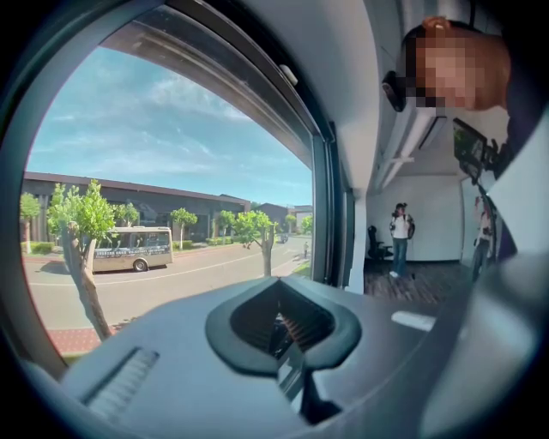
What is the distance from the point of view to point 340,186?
598 millimetres

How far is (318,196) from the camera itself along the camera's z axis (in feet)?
1.974

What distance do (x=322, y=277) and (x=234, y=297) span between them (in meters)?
0.634

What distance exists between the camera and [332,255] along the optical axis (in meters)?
0.595

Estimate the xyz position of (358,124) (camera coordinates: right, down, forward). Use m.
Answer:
(0.408, -0.470, 0.504)

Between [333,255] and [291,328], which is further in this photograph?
[333,255]

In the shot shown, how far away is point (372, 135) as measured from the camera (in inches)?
21.75

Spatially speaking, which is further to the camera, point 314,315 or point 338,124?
point 338,124

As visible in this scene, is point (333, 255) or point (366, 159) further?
point (366, 159)

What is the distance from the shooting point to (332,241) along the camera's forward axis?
0.594 meters

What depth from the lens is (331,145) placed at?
595 millimetres

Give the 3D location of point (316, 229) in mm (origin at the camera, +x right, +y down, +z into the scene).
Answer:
(193, 51, 603)

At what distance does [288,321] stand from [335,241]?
1.877ft

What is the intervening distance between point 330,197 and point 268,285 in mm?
589

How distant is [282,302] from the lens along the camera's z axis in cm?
9.6

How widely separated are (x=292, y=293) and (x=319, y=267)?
22.97 inches

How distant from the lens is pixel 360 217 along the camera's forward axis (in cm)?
224.2
